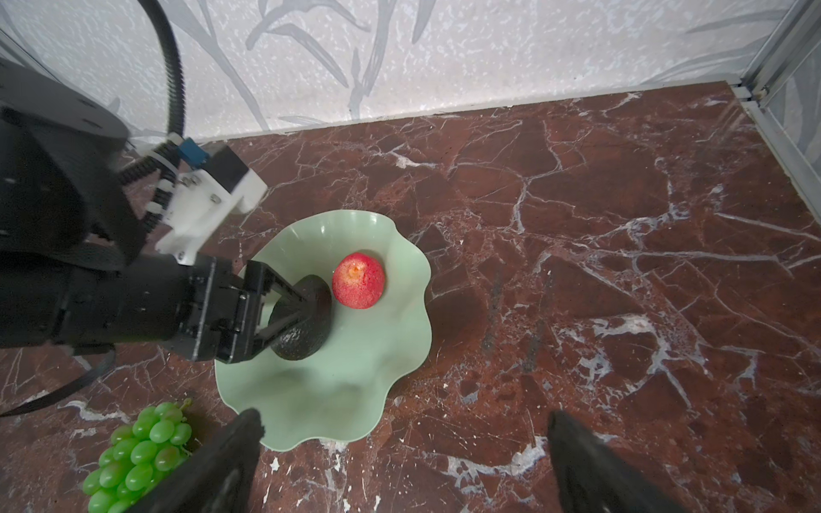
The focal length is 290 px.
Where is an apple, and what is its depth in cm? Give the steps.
Pixel: (357, 285)
Opposite edges: (348, 306), (368, 256)
Apparent size = sqrt((368 - 348)^2 + (306 - 256)^2) = 54 px
True size: about 5.5 cm
Distance from the camera = focal length * true size / apparent size = 290 * 5.5 / 54 = 29.5 cm
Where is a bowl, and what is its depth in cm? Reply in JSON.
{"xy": [320, 396], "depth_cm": 28.9}
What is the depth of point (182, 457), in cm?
28.5
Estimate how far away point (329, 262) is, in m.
0.358
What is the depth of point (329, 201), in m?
0.444
